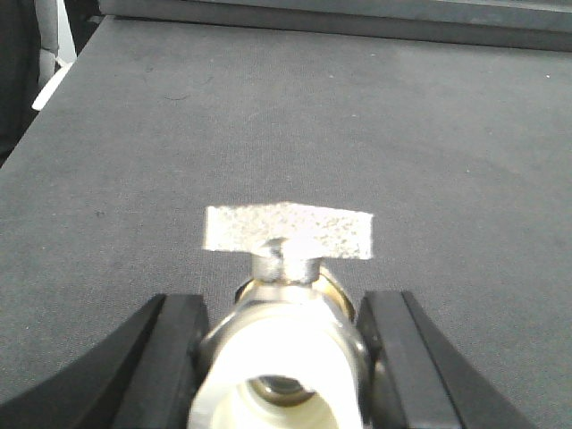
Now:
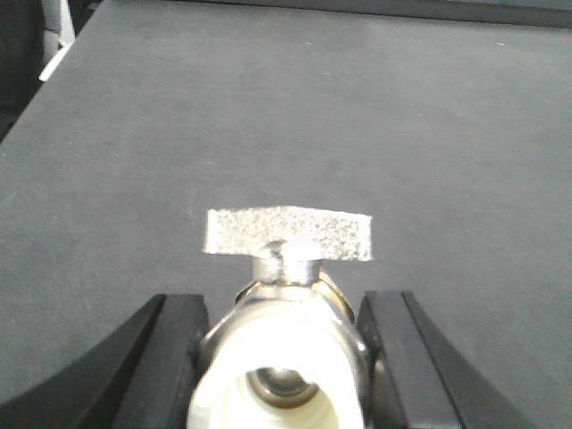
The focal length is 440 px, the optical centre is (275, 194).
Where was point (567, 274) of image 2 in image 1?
[560, 285]
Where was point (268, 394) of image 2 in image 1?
moved
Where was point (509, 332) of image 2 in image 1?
[503, 348]
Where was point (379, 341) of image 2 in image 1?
on the gripper
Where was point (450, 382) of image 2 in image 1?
on the gripper
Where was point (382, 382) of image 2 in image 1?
on the gripper
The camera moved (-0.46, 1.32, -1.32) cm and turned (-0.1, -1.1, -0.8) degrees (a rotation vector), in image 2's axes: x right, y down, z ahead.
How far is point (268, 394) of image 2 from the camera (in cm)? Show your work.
Match in image 1: it moved, so can't triangulate
Depth by eye ≈ 10.9 cm
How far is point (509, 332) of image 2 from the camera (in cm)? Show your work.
Match in image 1: (503, 348)
Lens distortion: small
Corrected for the turn = (503, 348) rotated by (0.1, 1.1, 0.8) degrees = (511, 352)
Parallax in y = 352 - 332 = 20 px
Pixels from centre = 352 - 194 = 158 px
Depth = (focal length · move down - pixels from centre · move ahead) / parallax = (440 · 1.32 - 158 · (-1.32)) / 20 = (580.8 - (-208.56)) / 20 = 789.36 / 20 = 39.5 cm
